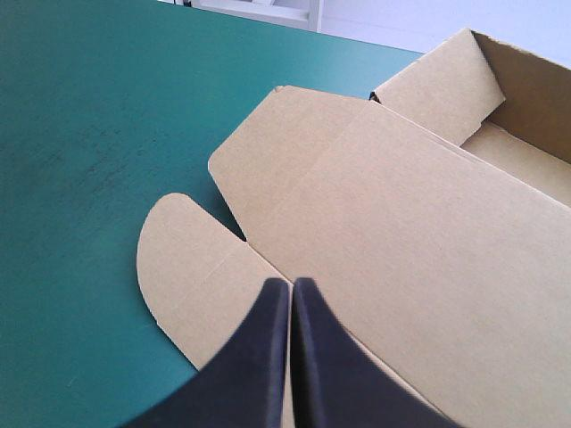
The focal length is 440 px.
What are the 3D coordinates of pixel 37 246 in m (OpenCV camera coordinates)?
(-0.228, 0.049, 0.411)

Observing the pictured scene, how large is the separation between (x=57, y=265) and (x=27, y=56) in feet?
1.20

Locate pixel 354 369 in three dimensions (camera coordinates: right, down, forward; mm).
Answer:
(12, 30, 77)

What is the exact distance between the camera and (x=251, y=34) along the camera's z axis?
67.3 centimetres

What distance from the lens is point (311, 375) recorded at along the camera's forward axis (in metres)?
0.07

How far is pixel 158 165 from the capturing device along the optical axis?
48.7 centimetres

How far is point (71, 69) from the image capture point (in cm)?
59.6

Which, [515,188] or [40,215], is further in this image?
[40,215]

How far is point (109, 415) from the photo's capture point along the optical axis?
320 millimetres

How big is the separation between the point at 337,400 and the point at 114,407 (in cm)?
31.5

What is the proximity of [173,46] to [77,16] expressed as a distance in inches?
6.97

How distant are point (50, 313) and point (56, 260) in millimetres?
52

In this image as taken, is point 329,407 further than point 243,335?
No

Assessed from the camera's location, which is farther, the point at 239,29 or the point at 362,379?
the point at 239,29

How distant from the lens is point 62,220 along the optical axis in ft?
1.42

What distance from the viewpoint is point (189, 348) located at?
0.34 m

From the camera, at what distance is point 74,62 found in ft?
1.99
